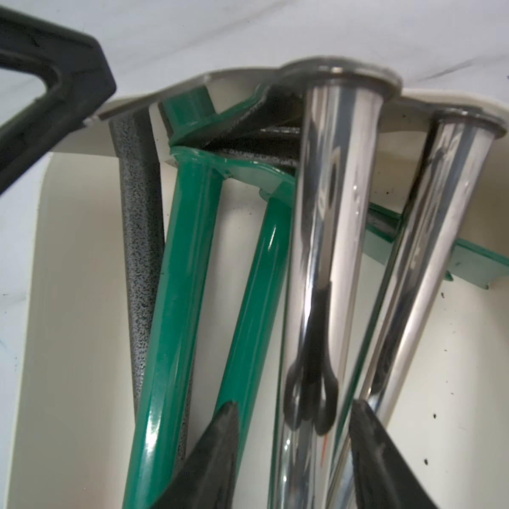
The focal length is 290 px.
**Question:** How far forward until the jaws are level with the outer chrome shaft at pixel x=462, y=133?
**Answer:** 1.9 in.

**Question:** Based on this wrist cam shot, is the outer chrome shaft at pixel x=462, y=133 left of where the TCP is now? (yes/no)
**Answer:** No.

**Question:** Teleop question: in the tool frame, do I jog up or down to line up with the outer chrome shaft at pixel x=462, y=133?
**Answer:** Up.

